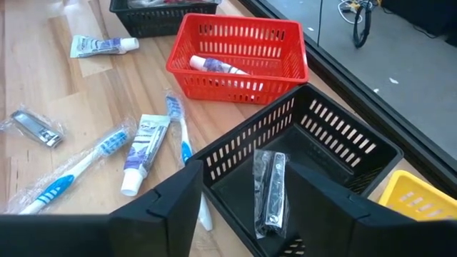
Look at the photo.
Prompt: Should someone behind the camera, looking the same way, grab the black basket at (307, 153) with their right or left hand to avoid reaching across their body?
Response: Right.

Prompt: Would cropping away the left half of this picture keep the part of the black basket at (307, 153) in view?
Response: Yes.

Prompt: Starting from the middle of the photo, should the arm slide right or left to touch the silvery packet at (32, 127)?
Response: Left.

